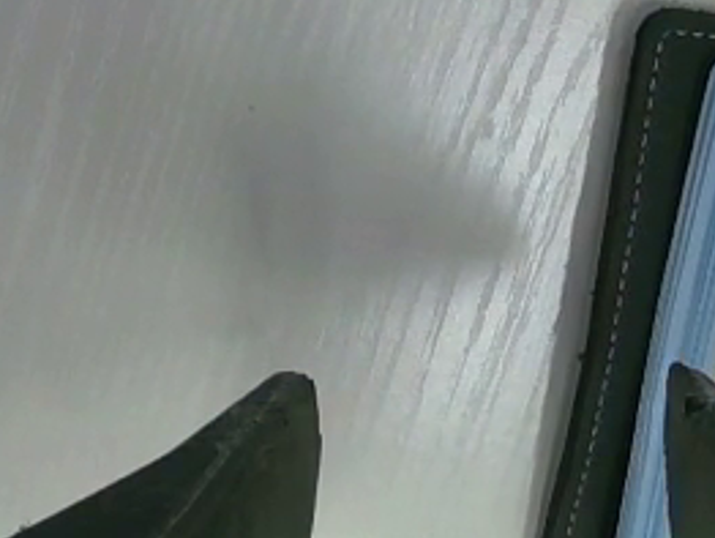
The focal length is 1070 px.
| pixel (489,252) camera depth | 169 mm. |
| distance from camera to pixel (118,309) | 160 mm. |
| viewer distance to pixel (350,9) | 151 mm. |
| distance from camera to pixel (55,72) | 146 mm. |
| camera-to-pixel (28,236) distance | 153 mm. |
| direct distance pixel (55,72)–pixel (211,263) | 34 mm. |
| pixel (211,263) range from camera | 160 mm. |
